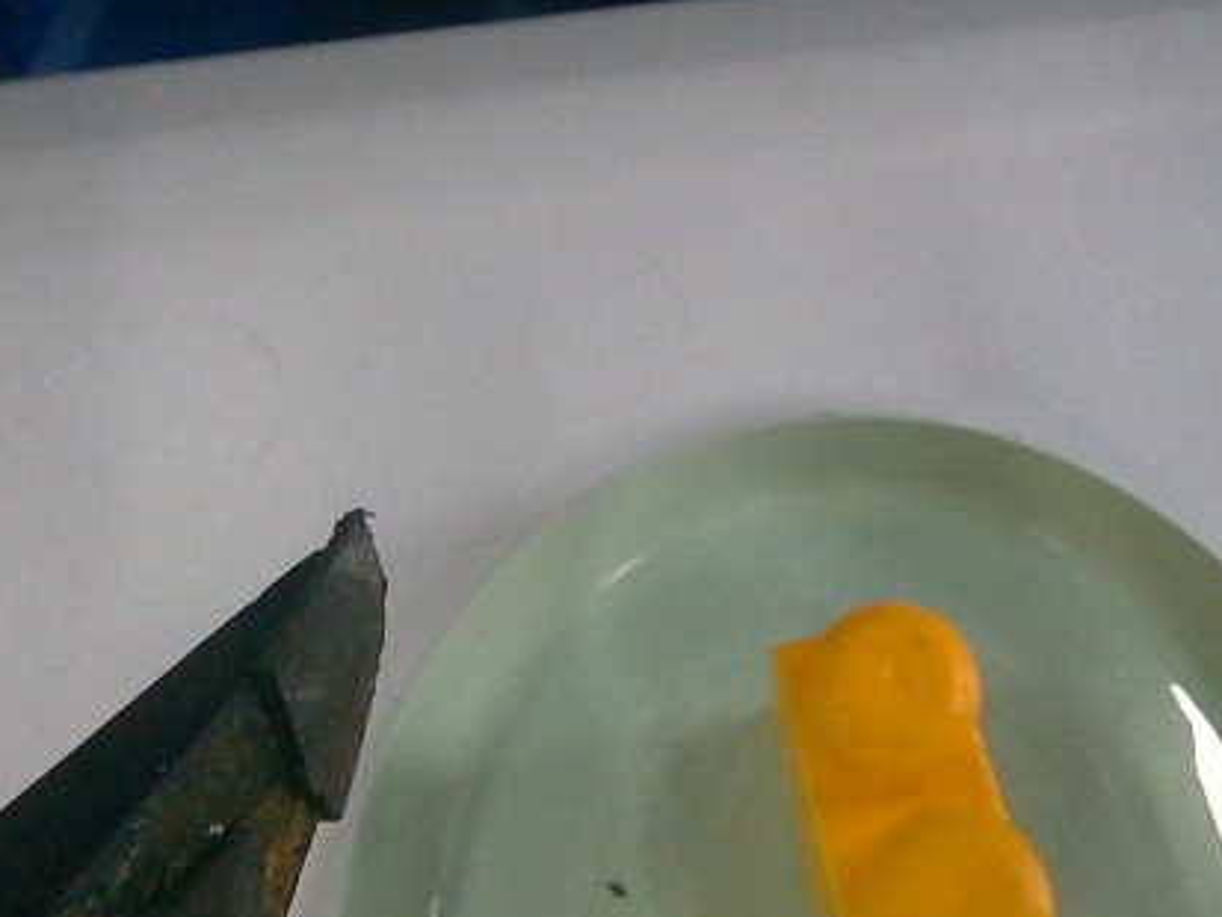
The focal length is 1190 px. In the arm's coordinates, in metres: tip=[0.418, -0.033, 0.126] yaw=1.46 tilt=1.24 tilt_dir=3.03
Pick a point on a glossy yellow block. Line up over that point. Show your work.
Glossy yellow block: pixel (930, 891)
Going straight down, the gripper lands at: (825, 886)
Offset right in the image ≈ 0.014 m
Offset up in the image ≈ -0.001 m
Image right, in the arm's axes = (cos(yaw), sin(yaw)) = (cos(1.46), sin(1.46)) = (0.111, 0.994)
Image up, in the arm's axes = (-sin(yaw), cos(yaw)) = (-0.994, 0.111)
Move = offset right × image right + offset up × image up = 0.014 × (0.111, 0.994) + (-0.001) × (-0.994, 0.111) = (0.003, 0.014) m
Goal = tip + move = (0.418, -0.033) + (0.003, 0.014) = (0.421, -0.019) m
Distance to move = √(0.003² + 0.014²) = 0.014 m
Lined up before moving (within 0.02 m)? 0.014 < 0.02, so yes
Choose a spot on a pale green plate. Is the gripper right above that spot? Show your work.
Pale green plate: pixel (575, 844)
Going straight down, the gripper lands at: (825, 886)
Offset right in the image ≈ -0.043 m
Offset up in the image ≈ 0.020 m
Image right, in the arm's axes = (cos(yaw), sin(yaw)) = (cos(1.46), sin(1.46)) = (0.111, 0.994)
Image up, in the arm's axes = (-sin(yaw), cos(yaw)) = (-0.994, 0.111)
Move = offset right × image right + offset up × image up = -0.043 × (0.111, 0.994) + 0.020 × (-0.994, 0.111) = (-0.025, -0.041) m
Goal = tip + move = (0.418, -0.033) + (-0.025, -0.041) = (0.393, -0.074) m
Distance to move = √((-0.025)² + (-0.041)²) = 0.048 m
Lined up (within 0.02 m)? 0.048 ≥ 0.02, so no
